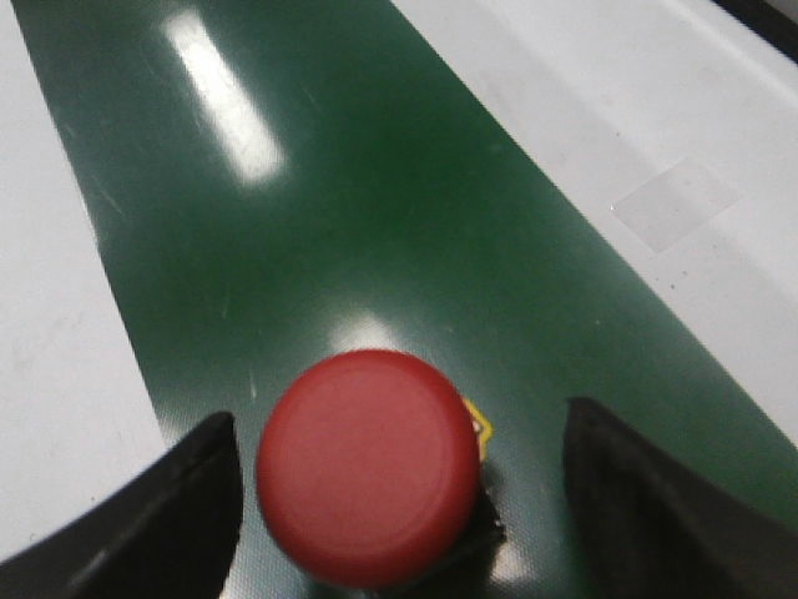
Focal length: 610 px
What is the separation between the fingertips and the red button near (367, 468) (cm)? Around 1.7 centimeters.
